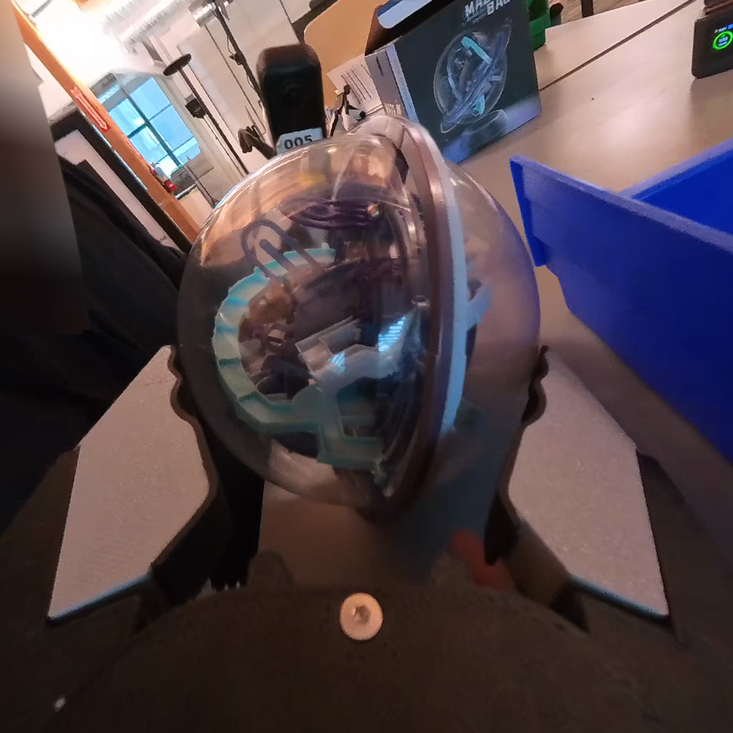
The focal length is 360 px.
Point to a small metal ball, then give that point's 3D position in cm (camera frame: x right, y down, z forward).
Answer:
[374, 211], at (0.2, -4.6, 10.7)

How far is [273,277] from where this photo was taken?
0.367 feet

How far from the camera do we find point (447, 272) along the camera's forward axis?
91mm

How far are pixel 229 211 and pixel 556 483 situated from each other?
0.126 metres

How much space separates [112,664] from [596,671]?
0.060 m

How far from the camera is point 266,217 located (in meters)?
0.117

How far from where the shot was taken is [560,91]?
0.542 m

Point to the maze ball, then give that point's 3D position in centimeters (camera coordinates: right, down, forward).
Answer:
[348, 321], at (-0.6, -1.3, 10.4)

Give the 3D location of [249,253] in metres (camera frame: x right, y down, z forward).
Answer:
(-0.038, -0.037, 0.116)

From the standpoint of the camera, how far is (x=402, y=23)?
0.452 m

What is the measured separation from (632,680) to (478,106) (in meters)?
0.603

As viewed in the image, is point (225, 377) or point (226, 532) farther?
point (225, 377)

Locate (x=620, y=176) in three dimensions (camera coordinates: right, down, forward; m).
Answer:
(0.215, -0.162, 0.314)

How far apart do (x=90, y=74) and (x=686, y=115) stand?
22.232 ft

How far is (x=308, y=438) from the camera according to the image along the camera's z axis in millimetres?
111

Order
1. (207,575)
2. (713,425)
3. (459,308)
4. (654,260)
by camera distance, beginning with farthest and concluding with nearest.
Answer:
(713,425)
(654,260)
(459,308)
(207,575)

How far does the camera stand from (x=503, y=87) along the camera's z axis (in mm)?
485

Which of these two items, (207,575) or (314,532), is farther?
(314,532)

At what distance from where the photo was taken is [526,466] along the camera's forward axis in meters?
0.078
